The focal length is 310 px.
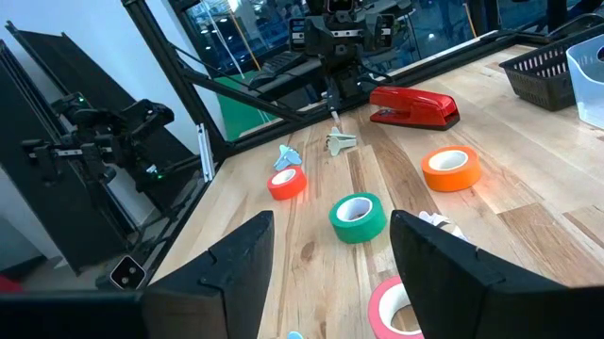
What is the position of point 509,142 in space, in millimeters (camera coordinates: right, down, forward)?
(253, -34, 380)

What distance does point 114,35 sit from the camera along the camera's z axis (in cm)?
288.2

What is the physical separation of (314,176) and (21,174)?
9.761 ft

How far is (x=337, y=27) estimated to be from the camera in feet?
1.712

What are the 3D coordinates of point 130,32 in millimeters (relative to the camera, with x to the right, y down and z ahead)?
(-1701, -1324, 2894)

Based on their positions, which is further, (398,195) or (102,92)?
(102,92)

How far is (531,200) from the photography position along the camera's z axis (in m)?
0.291

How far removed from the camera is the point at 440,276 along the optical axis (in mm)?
74

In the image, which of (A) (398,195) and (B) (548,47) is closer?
(A) (398,195)

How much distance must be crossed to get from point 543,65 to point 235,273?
56.5cm

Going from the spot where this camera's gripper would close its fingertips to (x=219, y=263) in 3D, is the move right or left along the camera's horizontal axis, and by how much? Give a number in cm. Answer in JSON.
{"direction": "left", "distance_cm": 3.0}

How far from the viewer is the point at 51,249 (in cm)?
312.1

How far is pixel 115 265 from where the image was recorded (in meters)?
0.412

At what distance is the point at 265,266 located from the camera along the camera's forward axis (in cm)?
9.1

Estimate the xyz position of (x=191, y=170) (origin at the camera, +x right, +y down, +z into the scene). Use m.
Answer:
(-0.323, 0.003, 0.841)

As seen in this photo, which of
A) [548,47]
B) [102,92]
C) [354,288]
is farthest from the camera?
[102,92]

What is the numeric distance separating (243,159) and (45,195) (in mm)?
2672

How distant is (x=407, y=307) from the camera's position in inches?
9.92

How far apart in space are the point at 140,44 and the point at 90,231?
181.0 centimetres

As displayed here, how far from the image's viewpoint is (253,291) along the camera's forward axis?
7.8cm

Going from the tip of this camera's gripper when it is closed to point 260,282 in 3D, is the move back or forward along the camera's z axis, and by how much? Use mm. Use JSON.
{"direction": "back", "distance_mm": 25}

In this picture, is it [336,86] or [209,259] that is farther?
[336,86]

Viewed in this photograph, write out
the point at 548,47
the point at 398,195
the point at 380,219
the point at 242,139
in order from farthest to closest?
the point at 242,139 > the point at 548,47 > the point at 398,195 > the point at 380,219

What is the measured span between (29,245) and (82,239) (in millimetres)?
1148

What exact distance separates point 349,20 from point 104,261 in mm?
3164

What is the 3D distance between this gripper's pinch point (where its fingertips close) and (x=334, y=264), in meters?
0.235

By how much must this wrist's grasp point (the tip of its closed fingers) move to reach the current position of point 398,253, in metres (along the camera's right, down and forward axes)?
(0.018, 0.008, -0.012)
